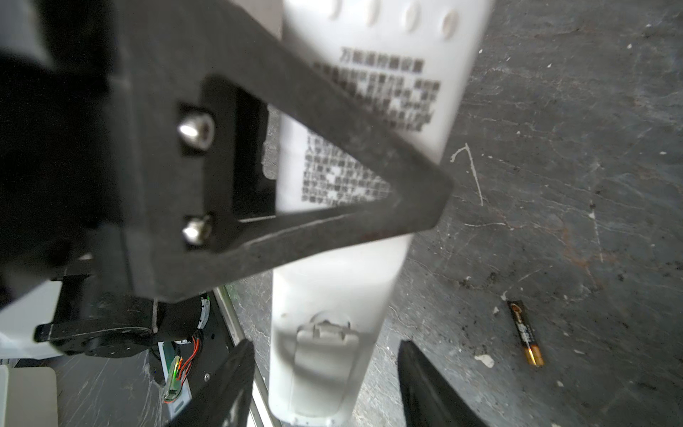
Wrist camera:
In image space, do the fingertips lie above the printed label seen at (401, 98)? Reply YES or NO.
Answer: NO.
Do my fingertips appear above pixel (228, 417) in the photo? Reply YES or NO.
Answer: YES.
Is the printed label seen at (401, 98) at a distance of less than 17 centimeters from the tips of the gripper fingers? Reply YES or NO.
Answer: YES
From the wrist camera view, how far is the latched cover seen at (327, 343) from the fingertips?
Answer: About 3 millimeters from the latched cover seen at (327, 343).
